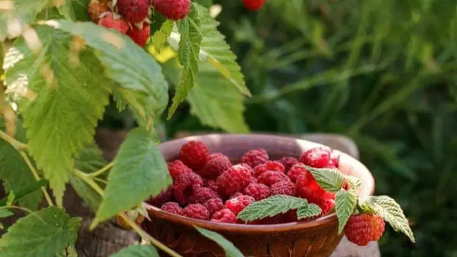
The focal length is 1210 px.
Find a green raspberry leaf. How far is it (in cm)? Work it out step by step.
Pixel: (57, 99)
Endpoints: (48, 26), (61, 204)
Size in the image = √((61 − 48)² + (204 − 26)²) = 178 px
Physical size ≈ 8.9 cm
Depth = focal length × physical size ÷ size in the image = 1210 × 8.9 ÷ 178 = 60.5 cm
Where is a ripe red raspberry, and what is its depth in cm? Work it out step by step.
Pixel: (364, 228)
Endpoints: (344, 233), (384, 224)
Size in the image = √((384 − 344)² + (233 − 224)²) = 41 px
Physical size ≈ 2.2 cm
Depth = focal length × physical size ÷ size in the image = 1210 × 2.2 ÷ 41 = 64.9 cm
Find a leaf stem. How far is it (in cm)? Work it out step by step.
Pixel: (36, 177)
Endpoints: (21, 151), (52, 205)
Size in the image = √((52 − 21)² + (205 − 151)²) = 62 px
Physical size ≈ 3.5 cm
Depth = focal length × physical size ÷ size in the image = 1210 × 3.5 ÷ 62 = 68.3 cm
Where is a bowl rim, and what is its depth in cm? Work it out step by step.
Pixel: (261, 228)
Endpoints: (143, 204), (374, 186)
Size in the image = √((374 − 143)² + (204 − 186)²) = 232 px
Physical size ≈ 12.4 cm
Depth = focal length × physical size ÷ size in the image = 1210 × 12.4 ÷ 232 = 64.7 cm
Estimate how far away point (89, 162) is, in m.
0.752
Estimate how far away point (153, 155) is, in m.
0.582
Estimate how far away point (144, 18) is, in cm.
61.1
